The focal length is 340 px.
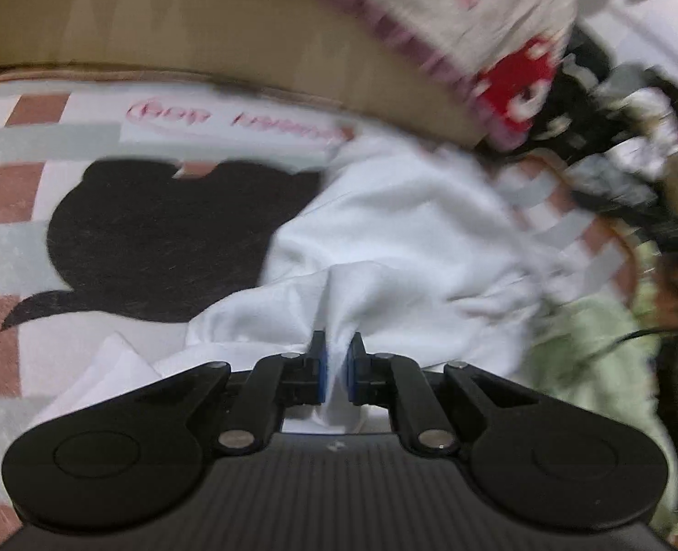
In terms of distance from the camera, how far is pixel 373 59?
453 mm

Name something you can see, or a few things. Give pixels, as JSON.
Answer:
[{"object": "rug", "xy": [19, 235]}, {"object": "white garment", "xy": [403, 235]}]

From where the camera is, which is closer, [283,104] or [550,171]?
[283,104]

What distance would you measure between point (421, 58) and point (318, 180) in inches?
11.08

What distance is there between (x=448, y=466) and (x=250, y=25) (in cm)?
48.6

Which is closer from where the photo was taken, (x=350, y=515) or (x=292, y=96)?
(x=350, y=515)

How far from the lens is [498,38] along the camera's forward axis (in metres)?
0.432

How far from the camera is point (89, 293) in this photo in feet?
0.592

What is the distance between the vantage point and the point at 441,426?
2.61 inches

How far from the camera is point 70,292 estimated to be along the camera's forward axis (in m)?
0.173

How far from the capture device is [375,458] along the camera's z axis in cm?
6.0

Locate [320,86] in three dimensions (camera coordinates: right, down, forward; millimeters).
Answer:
(-28, -294, 471)

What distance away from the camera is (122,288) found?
19.5cm

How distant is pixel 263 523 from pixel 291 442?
0.022 meters

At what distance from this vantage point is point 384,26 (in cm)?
39.1

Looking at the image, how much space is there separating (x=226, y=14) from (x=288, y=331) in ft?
1.341

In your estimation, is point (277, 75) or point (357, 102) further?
point (357, 102)

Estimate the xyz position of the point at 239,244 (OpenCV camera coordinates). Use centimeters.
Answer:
(-8.0, -2.5, 26.3)
